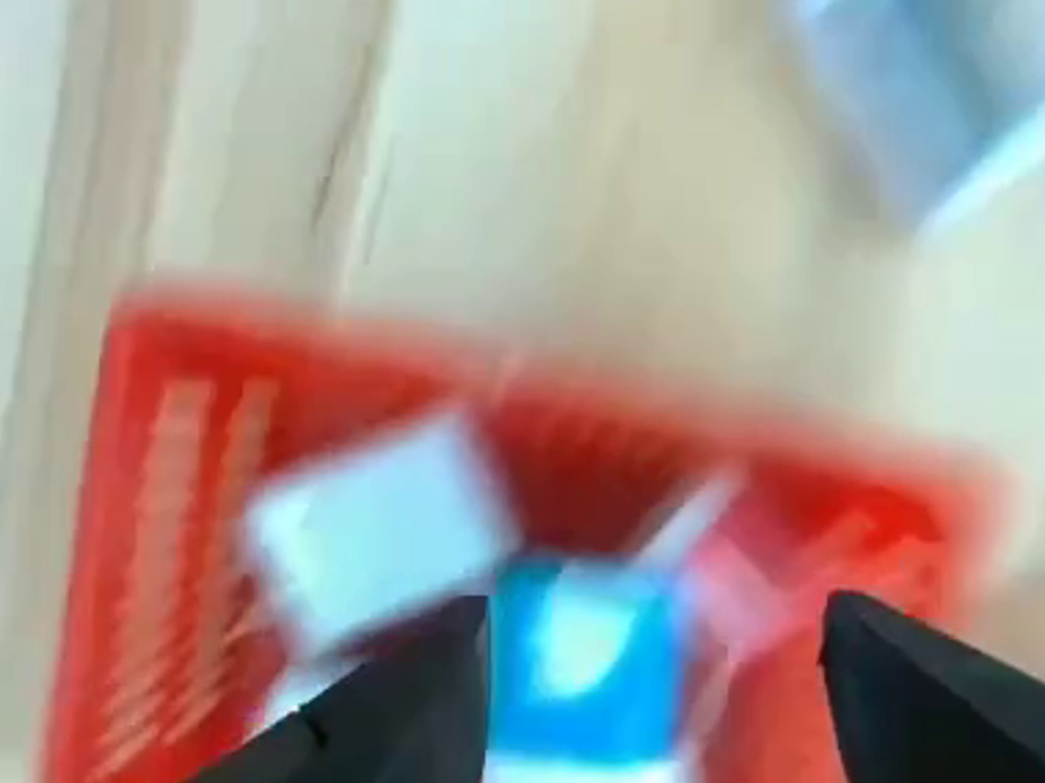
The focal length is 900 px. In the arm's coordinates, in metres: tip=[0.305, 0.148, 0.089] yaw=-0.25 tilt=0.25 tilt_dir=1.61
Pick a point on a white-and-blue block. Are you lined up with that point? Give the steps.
White-and-blue block: at (591, 674)
Where the gripper would land: (672, 542)
Gap right in the image ≈ -0.014 m
Gap up in the image ≈ -0.019 m
Image right, in the arm's axes = (cos(yaw), sin(yaw)) = (cos(-0.25), sin(-0.25)) = (0.969, -0.247)
Image up, in the arm's axes = (-sin(yaw), cos(yaw)) = (0.247, 0.969)
Move = gap right × image right + gap up × image up = -0.014 × (0.969, -0.247) + (-0.019) × (0.247, 0.969) = (-0.018, -0.015) m
Goal = tip + move = (0.305, 0.148) + (-0.018, -0.015) = (0.287, 0.133) m
Length of the move = √((-0.018)² + (-0.015)²) = 0.023 m
Lined up (within 0.02 m)? 0.023 ≥ 0.02, so no
